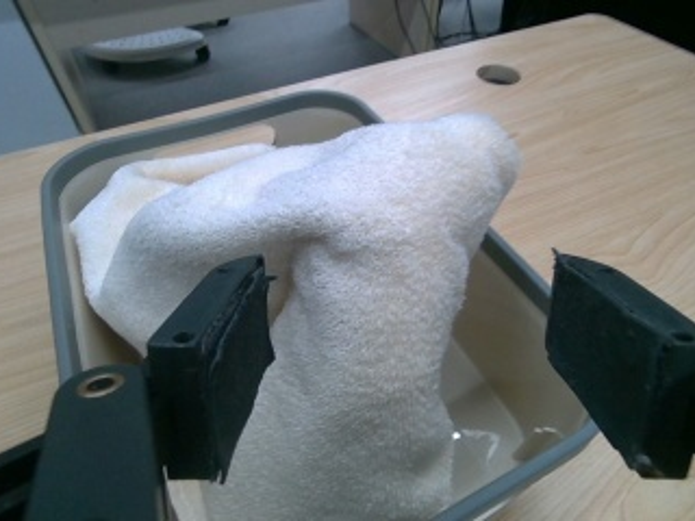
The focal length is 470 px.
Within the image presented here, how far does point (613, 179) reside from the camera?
15.63 inches

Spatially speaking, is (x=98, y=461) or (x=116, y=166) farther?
(x=116, y=166)

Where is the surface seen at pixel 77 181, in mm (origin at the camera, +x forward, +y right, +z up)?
(278, -157, 46)

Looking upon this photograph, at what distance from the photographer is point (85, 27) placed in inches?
48.28

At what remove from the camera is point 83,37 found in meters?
1.237

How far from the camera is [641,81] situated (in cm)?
51.3

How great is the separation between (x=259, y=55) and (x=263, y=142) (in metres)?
1.709

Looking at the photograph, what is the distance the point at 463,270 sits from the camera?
5.95 inches

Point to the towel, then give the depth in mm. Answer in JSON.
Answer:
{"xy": [378, 283], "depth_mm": 137}

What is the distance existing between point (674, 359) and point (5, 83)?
150.0 centimetres

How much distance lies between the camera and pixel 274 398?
0.509ft

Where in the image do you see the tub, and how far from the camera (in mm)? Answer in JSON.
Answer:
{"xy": [64, 270], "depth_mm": 221}

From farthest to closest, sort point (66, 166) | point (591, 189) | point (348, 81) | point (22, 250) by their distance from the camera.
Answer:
point (348, 81) > point (591, 189) > point (22, 250) > point (66, 166)

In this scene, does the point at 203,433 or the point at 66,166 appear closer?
the point at 203,433

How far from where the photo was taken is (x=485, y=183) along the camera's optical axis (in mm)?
158

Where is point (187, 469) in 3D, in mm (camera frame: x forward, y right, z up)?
(72, -24, -32)

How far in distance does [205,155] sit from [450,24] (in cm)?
171.6

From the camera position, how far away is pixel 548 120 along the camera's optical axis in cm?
46.1

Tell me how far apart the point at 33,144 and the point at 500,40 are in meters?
1.269
